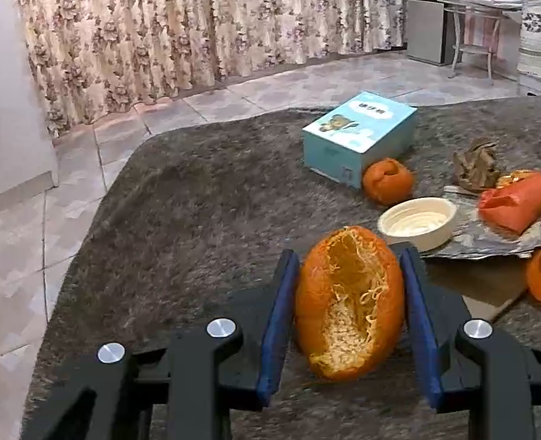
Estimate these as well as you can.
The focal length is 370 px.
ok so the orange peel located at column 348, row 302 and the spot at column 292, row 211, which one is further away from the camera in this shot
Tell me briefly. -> The spot at column 292, row 211, by depth.
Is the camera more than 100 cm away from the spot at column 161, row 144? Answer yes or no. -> No.
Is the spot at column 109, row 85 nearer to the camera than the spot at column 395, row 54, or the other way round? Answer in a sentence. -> The spot at column 109, row 85 is closer to the camera.
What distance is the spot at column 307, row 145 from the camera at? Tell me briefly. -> About 36.2 cm from the camera.
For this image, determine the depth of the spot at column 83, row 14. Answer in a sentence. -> The depth is 167.7 cm.
